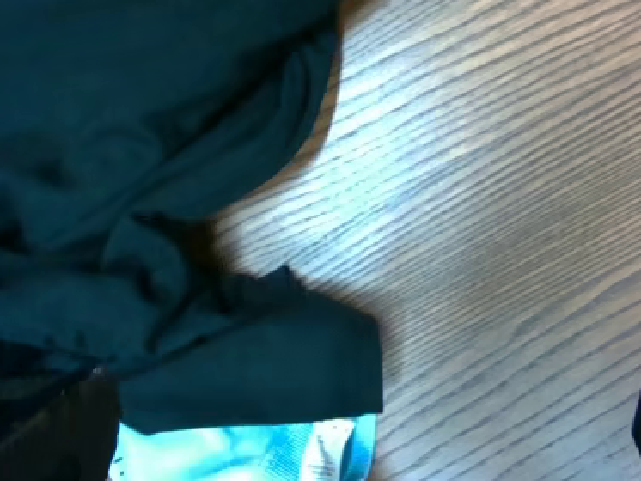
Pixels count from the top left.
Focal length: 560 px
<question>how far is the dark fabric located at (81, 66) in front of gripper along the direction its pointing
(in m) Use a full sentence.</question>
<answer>The fingertips would come level with the dark fabric located at (81, 66) after a forward move of 0.231 m.</answer>
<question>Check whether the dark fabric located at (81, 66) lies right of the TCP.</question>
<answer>Nope</answer>
